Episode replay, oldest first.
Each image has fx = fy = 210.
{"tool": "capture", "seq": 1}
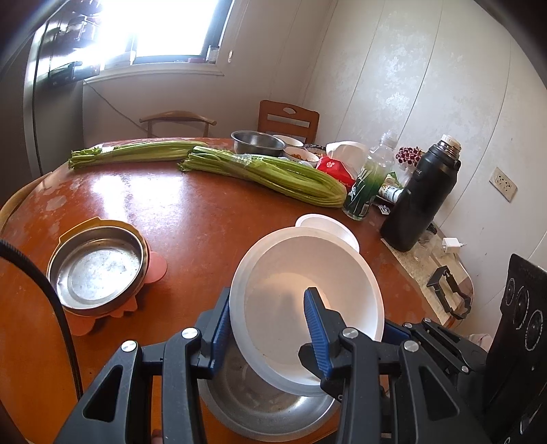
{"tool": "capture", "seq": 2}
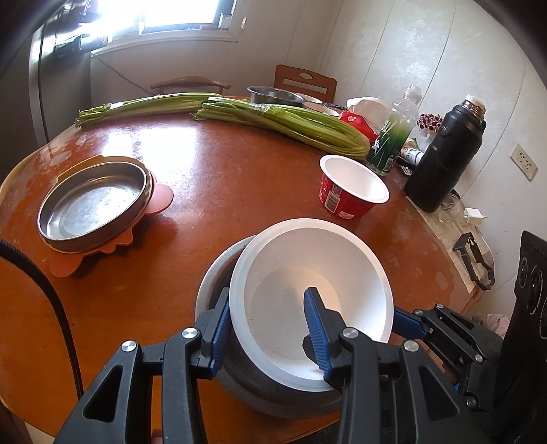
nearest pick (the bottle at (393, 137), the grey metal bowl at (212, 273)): The grey metal bowl.
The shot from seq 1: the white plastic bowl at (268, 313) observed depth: 149 millimetres.
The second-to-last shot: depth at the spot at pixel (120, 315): 170 millimetres.
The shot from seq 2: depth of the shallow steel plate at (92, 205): 169 millimetres.
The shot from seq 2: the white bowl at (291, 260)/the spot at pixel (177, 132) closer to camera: The white bowl at (291, 260).
